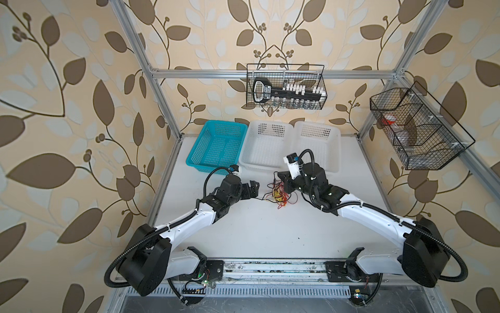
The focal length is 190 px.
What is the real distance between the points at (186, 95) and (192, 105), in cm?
6.6
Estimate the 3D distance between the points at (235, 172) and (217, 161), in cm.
36.4
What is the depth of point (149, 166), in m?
0.96
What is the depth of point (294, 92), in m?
0.83
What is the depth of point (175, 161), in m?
1.12
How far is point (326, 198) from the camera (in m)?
0.59
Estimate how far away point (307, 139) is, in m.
1.19
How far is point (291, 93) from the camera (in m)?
0.84
